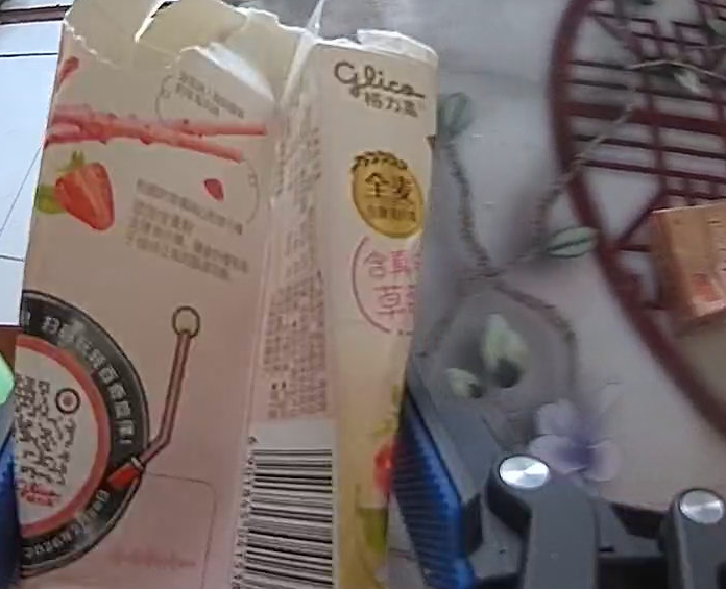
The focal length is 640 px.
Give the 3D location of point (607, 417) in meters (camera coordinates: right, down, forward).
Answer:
(0.109, 0.057, 0.267)

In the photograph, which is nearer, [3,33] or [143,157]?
[143,157]

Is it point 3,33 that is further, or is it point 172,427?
point 3,33

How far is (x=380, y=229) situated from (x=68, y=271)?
0.046 metres

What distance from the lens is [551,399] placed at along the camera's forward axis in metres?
0.273

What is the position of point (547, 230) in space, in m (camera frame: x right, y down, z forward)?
(0.091, -0.028, 0.307)

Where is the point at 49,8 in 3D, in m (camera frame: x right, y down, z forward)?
(-0.856, -0.789, 1.500)

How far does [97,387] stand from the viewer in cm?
8.7

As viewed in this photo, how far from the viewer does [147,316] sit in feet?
0.302

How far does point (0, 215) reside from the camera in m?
1.210

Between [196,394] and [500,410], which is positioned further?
[500,410]

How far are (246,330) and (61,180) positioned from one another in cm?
3.7

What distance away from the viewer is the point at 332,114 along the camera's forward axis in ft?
0.314

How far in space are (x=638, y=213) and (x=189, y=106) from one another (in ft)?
0.902

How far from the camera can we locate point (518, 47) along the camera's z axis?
360mm

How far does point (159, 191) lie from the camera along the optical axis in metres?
0.092

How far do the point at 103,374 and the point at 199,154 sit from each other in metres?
0.037

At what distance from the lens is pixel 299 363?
0.314 feet

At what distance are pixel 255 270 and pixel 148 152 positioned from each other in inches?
0.98

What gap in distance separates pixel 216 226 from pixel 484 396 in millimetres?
200

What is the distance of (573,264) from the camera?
0.299 metres

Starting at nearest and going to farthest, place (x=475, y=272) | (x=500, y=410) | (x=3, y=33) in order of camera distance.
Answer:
(x=500, y=410) → (x=475, y=272) → (x=3, y=33)

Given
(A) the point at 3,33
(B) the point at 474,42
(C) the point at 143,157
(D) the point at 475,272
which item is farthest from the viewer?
(A) the point at 3,33
